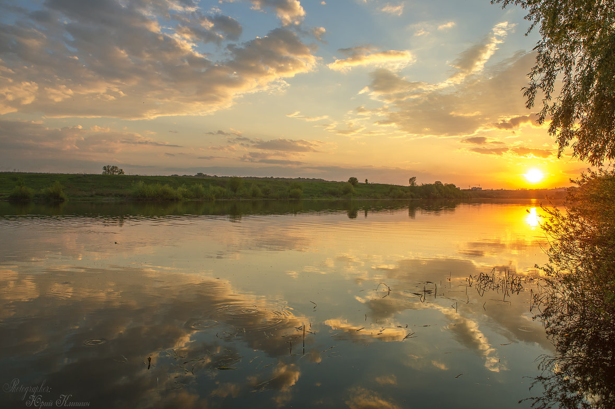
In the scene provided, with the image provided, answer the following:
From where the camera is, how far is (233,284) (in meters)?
14.4

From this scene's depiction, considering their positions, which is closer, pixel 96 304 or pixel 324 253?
pixel 96 304

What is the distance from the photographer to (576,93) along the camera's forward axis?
11399 mm

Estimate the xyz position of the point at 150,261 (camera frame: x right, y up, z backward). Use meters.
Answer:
(-7.91, -2.89, -18.34)

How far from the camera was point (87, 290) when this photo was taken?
515 inches

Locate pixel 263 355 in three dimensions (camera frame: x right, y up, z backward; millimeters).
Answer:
(-1001, -3479, -8392)

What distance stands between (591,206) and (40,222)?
43.0 m

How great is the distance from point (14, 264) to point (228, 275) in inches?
407

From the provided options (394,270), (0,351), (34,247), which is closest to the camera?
(0,351)

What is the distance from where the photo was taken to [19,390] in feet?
22.2

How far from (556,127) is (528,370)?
27.5 ft

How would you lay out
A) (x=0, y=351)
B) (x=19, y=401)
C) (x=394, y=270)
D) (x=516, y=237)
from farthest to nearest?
(x=516, y=237), (x=394, y=270), (x=0, y=351), (x=19, y=401)

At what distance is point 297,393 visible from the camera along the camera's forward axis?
7.09 m

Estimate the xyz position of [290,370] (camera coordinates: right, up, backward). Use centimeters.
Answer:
(-36, -357, -786)

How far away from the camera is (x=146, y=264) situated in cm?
1784

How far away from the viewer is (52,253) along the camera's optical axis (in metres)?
20.1

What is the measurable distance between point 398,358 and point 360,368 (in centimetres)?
109

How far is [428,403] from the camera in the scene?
22.9 ft

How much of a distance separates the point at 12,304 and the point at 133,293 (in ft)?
11.1

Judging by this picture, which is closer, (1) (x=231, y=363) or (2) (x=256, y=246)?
(1) (x=231, y=363)

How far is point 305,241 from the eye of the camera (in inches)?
1046

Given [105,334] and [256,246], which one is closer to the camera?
[105,334]

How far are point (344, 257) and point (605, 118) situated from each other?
13.1 metres
